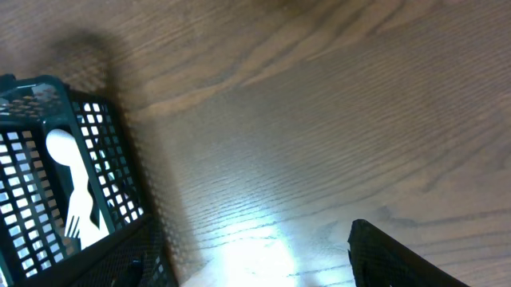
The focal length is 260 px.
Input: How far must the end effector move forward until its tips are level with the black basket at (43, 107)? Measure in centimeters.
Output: 19 centimeters forward.
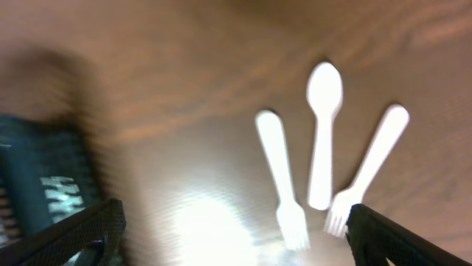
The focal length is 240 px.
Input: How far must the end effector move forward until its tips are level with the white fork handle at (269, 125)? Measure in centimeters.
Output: 18 centimeters forward.
